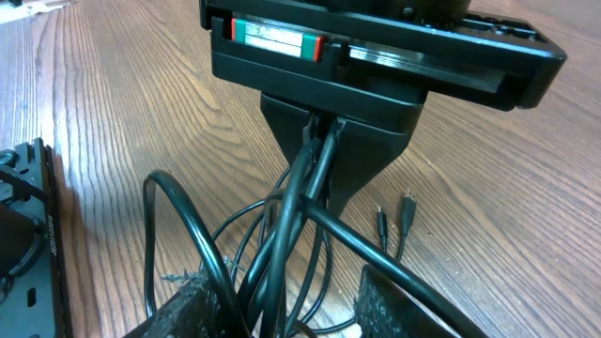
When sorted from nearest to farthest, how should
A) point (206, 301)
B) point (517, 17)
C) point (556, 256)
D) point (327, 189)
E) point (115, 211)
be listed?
point (206, 301) → point (327, 189) → point (556, 256) → point (115, 211) → point (517, 17)

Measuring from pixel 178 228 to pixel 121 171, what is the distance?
112 millimetres

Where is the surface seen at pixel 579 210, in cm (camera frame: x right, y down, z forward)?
(26.8, 4.1, 28.7)

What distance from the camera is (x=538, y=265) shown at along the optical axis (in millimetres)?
261

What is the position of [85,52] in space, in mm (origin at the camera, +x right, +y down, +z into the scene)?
(-352, -191, 500)

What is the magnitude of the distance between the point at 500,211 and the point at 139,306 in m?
0.342

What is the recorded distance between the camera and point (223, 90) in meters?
0.420

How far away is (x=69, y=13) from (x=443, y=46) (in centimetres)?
75.2

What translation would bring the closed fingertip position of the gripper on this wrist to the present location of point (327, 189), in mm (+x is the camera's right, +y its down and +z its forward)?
(12, -26, 28)

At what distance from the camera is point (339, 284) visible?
0.261m

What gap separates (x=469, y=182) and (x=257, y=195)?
21.9cm

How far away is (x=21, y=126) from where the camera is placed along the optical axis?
0.403 meters

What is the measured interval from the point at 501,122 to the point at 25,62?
2.334 ft

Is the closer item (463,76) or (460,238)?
(463,76)

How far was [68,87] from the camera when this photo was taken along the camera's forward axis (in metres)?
0.446

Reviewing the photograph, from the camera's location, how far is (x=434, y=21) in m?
0.083

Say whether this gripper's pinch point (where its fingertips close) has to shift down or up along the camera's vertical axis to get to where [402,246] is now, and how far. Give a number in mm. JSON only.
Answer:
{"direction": "down", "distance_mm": 37}

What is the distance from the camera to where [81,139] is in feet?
1.249

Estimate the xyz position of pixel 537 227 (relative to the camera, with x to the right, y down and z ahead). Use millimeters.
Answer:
(223, 56, 280)

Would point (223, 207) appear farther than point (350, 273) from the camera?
Yes

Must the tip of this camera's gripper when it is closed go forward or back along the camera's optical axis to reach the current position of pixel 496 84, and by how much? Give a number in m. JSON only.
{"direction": "back", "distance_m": 0.019}

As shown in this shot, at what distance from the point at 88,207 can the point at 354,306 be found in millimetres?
288

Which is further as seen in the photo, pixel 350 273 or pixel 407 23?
pixel 350 273

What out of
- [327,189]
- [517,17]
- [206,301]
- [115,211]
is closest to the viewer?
[206,301]

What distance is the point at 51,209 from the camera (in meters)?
0.297

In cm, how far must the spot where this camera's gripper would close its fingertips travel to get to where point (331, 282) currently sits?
18.2

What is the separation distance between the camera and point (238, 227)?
29.8 centimetres
